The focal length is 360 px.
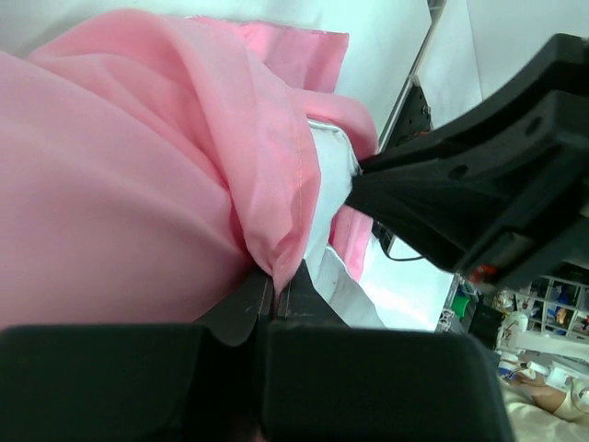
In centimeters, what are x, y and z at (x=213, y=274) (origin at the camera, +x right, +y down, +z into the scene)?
(-3.0, 1.9, 13.3)

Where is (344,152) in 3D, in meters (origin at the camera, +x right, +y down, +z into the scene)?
(0.024, -0.035, 0.176)

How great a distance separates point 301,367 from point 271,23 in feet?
0.924

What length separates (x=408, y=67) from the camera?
0.451 m

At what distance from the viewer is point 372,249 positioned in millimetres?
470

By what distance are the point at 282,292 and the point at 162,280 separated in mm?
54

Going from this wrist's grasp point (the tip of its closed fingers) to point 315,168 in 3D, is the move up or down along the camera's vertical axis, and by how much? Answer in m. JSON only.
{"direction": "up", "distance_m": 0.037}

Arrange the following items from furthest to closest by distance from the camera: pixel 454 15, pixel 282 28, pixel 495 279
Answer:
pixel 454 15 > pixel 282 28 > pixel 495 279

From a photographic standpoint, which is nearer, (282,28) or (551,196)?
(551,196)

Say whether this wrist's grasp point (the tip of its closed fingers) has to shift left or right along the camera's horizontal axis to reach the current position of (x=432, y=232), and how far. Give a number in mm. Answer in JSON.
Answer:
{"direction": "right", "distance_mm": 79}

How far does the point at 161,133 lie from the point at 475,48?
2.111ft

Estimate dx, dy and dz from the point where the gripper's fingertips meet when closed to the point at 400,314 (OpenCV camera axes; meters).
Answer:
(0.184, 0.134, 0.454)

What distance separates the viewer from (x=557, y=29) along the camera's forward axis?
52.3cm

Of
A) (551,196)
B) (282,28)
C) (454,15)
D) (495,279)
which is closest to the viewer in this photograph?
(551,196)

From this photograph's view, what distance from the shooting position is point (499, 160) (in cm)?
12.9

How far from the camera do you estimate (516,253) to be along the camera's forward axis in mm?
154

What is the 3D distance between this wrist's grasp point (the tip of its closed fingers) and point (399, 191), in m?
0.072

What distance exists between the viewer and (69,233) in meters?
0.130

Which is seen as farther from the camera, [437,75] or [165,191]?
[437,75]

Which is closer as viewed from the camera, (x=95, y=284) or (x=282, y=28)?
(x=95, y=284)

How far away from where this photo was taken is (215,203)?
0.133 meters

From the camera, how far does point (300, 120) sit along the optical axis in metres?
0.141

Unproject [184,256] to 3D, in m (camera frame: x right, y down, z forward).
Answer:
(-0.041, 0.012, 0.133)

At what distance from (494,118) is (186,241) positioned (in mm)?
135

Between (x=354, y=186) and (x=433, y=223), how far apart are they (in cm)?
4.3

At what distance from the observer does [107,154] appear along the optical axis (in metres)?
0.134

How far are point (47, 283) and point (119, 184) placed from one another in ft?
0.142
